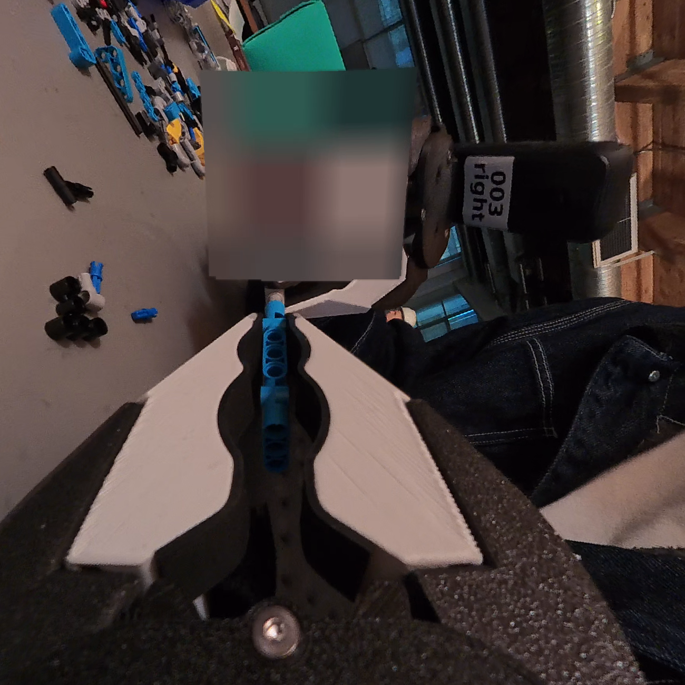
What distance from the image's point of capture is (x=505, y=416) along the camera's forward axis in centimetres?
40.8

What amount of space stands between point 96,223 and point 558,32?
410.0 cm

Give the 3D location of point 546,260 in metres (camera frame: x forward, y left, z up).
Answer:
(5.114, -2.156, 0.875)

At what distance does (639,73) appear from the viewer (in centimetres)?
370.0

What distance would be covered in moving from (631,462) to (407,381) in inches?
7.40

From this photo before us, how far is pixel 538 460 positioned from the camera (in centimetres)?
39.3

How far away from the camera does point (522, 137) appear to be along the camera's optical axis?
15.144 feet

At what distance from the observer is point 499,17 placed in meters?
4.396

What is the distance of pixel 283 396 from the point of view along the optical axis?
121 mm

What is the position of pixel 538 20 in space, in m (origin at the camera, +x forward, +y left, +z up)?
(3.988, -1.578, 2.687)

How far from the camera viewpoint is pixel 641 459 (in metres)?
0.349

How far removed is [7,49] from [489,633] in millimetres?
264

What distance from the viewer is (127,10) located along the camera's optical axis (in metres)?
0.347

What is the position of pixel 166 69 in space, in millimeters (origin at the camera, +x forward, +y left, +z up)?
(398, 173, 261)

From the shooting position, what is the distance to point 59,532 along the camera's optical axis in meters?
0.060
